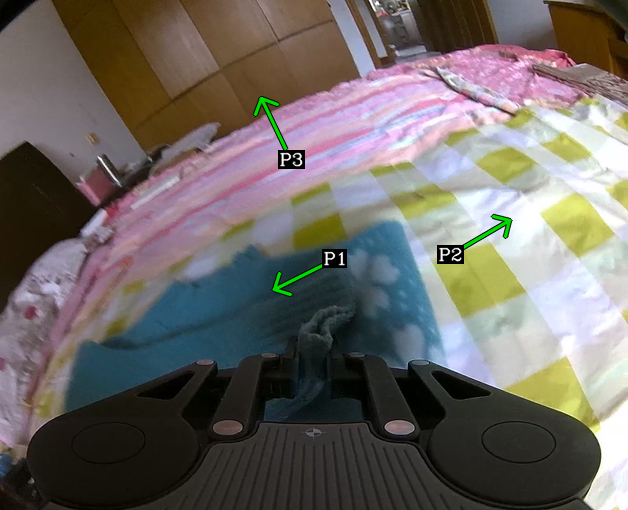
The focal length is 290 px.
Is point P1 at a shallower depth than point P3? yes
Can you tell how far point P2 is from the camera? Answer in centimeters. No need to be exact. roughly 21 cm
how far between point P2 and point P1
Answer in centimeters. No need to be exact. roughly 21 cm
